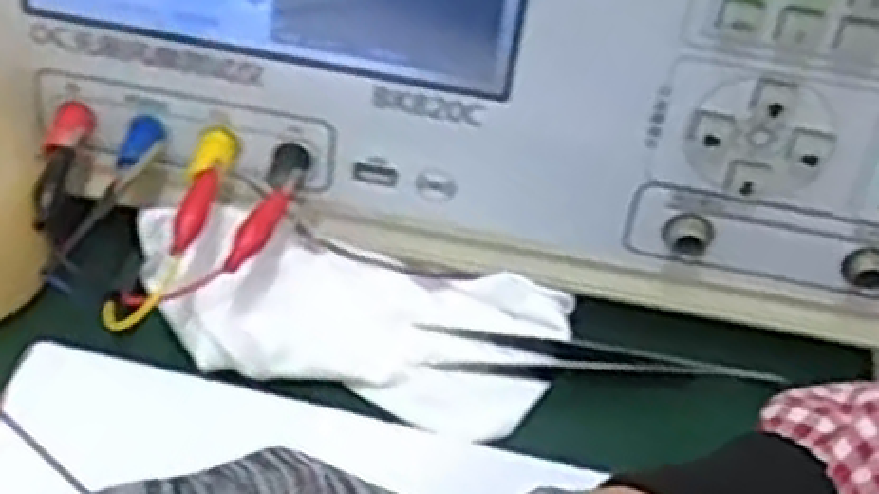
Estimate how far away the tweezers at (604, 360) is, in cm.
44.0
